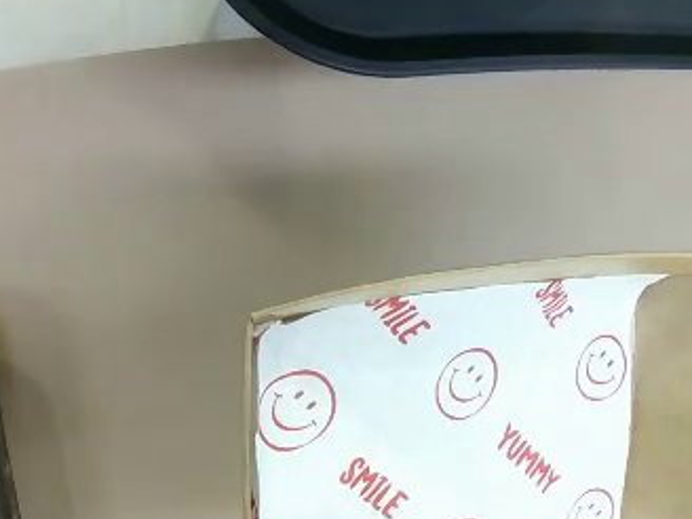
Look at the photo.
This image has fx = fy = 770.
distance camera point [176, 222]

About 13.4 in.

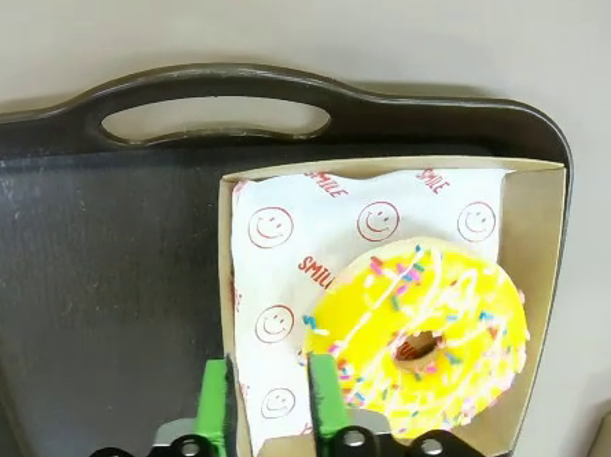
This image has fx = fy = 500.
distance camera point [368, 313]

About 6.8 in.

